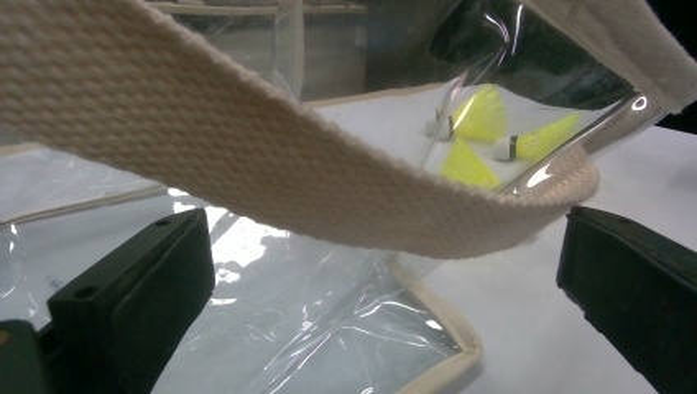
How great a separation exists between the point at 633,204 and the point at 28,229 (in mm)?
467

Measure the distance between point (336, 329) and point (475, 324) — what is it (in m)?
0.074

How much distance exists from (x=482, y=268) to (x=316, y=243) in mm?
107

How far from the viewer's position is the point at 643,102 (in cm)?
11.3

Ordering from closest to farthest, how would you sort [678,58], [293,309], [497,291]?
[678,58] < [293,309] < [497,291]

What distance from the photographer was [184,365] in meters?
0.158

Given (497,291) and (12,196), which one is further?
(12,196)

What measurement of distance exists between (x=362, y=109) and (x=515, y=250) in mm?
357

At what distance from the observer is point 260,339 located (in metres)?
0.170

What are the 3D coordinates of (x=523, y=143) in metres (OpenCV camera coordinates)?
(0.178, -0.055, 0.364)

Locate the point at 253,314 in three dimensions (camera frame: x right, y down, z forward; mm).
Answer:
(-49, 61, 185)

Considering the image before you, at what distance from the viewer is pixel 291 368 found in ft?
0.514

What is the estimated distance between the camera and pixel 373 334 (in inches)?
6.83

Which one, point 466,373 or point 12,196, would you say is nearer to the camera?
point 466,373

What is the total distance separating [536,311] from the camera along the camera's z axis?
0.644 ft

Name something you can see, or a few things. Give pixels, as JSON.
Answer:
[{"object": "beige strap", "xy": [329, 189]}]

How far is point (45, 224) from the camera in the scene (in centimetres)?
24.2

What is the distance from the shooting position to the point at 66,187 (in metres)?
0.283
